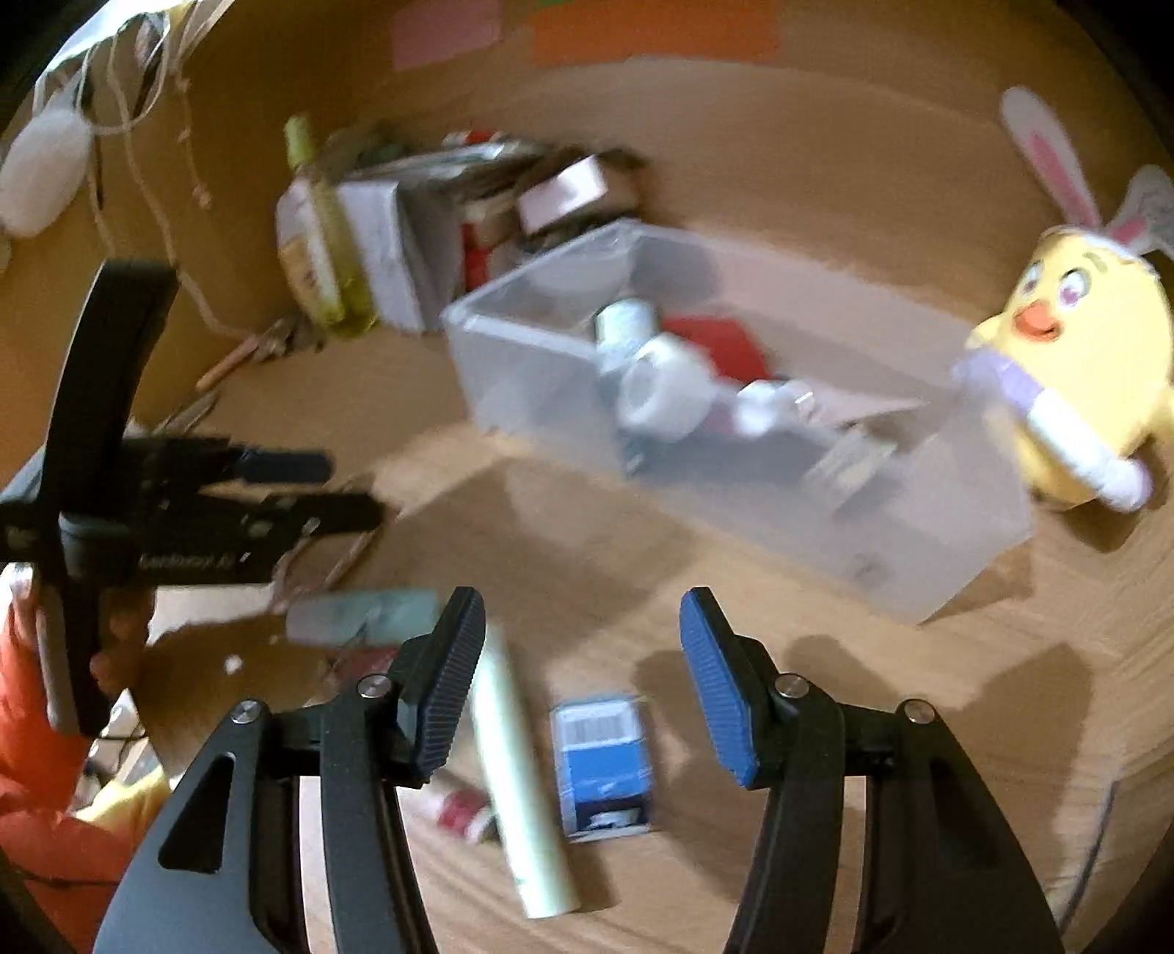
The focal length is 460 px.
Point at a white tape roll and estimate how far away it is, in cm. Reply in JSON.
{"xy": [670, 382], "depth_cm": 15.2}
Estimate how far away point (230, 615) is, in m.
0.179
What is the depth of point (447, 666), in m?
0.084
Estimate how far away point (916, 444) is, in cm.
22.1
